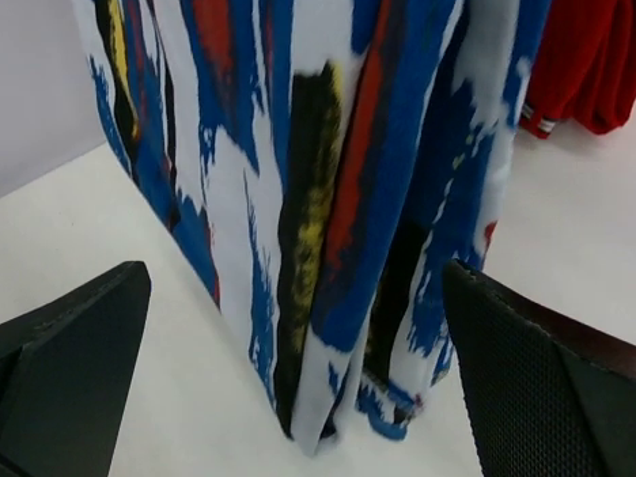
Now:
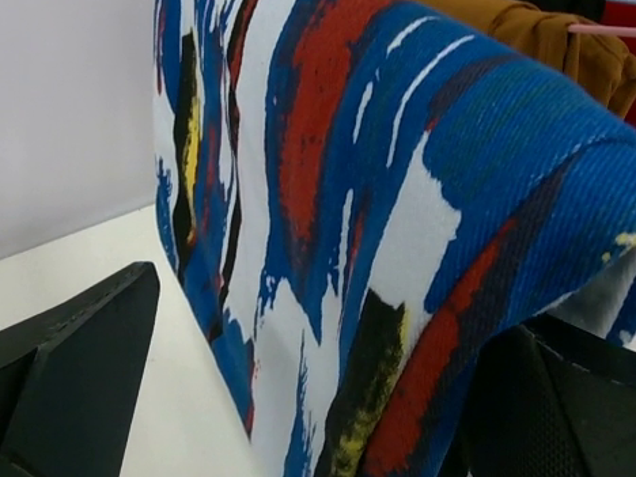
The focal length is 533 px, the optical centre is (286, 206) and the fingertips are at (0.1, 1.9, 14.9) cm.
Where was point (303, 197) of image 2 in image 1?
[218, 22]
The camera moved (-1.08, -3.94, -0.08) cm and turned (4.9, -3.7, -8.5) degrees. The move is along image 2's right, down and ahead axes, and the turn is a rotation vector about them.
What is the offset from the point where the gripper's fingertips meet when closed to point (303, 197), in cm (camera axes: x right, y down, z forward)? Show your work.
In image 1: (218, 22)
Lens distortion: small
Corrected for the turn = (218, 22) rotated by (-4.9, 3.7, 8.5) degrees = (278, 67)
Parallax in y = 67 - 197 = -130 px
Pixels from centre = 67 - 206 = -139 px
Depth = (focal length × move down - pixels from centre × move ahead) / parallax = (533 × (-3.94) - (-139) × (-0.08)) / (-130) = (-2100.02 - 11.12) / (-130) = -2111.14 / (-130) = 16.2 cm
Right of the camera = (x - centre x) × depth / focal length = (303 - 286) × 16.2 / 533 = 0.5 cm
Down from the camera = (y - centre y) × depth / focal length = (197 - 206) × 16.2 / 533 = -0.3 cm
From the fingertips = (right, down, depth) - fingertips = (0.5, -0.3, 16.2) - (0.1, 1.9, 14.9) = (0.4, -2.2, 1.3) cm
Between the fingers? no
